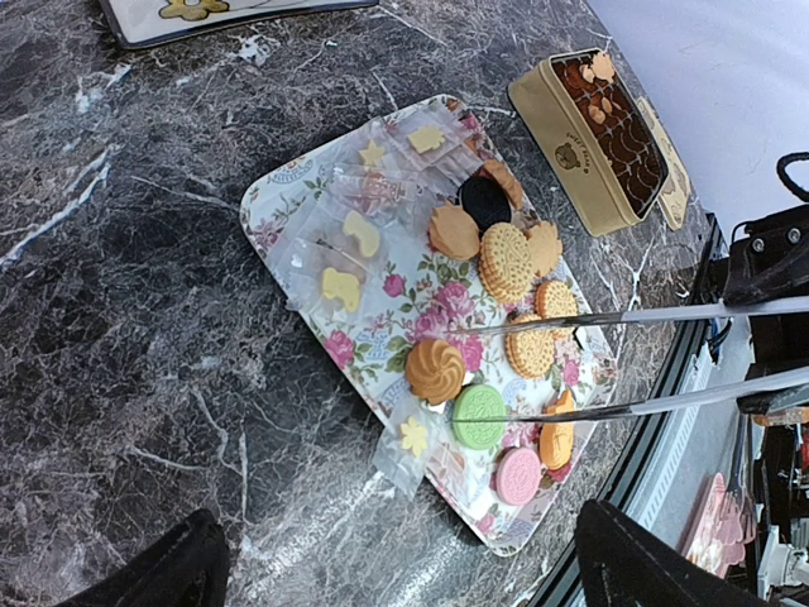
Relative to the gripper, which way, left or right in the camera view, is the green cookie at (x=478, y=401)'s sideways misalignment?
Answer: right
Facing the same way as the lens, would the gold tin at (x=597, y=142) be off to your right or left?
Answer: right
